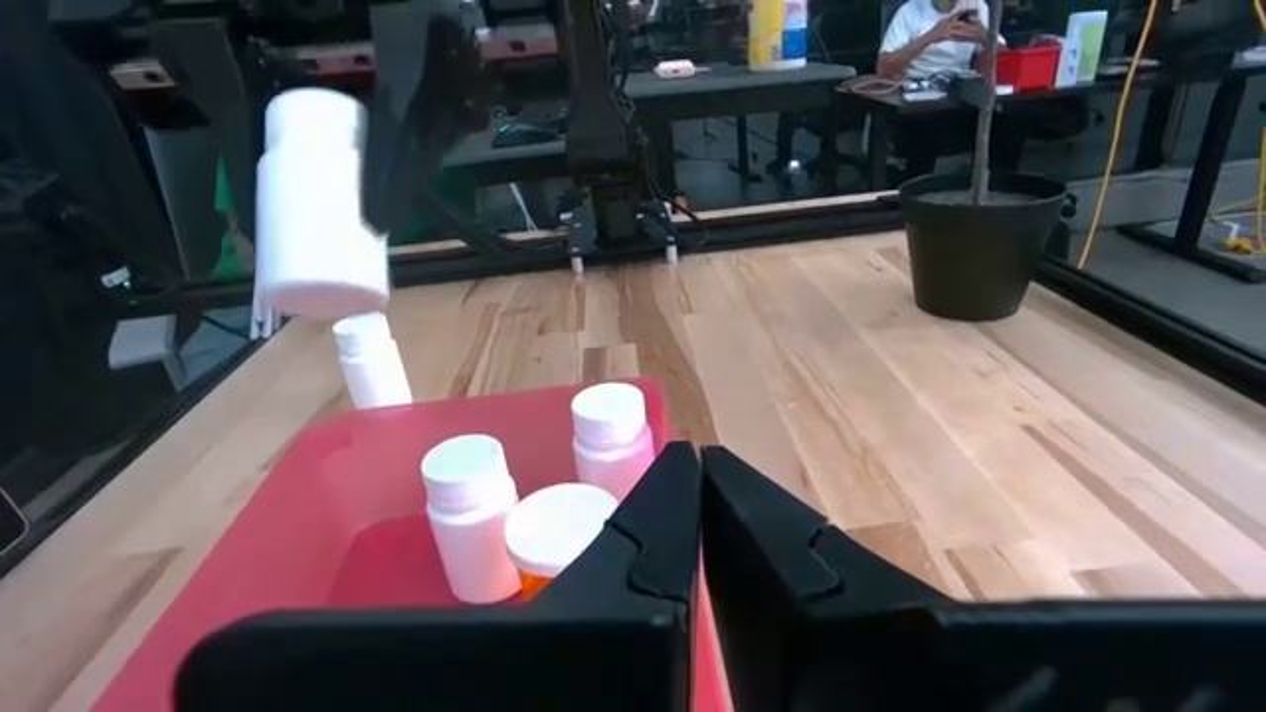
if the fingers only open to 0.09 meters, is the white cap at pixel (608, 406) too wide for them? (Y/N)
=> N
Considering only the image's vertical axis, to reach the pill bottle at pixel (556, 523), which way does the white cap at pixel (608, 406) need to move?
=> Down
